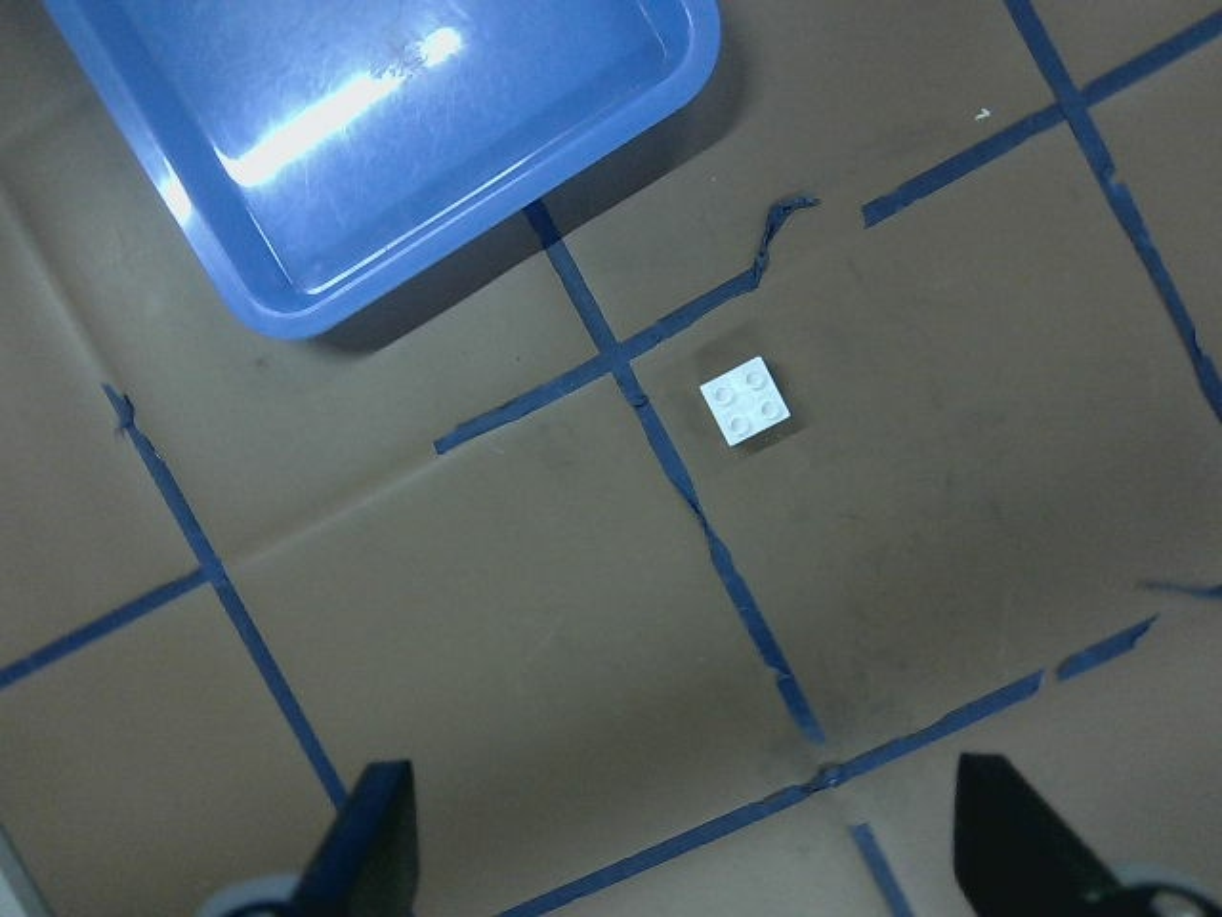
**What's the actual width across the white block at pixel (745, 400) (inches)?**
1.2

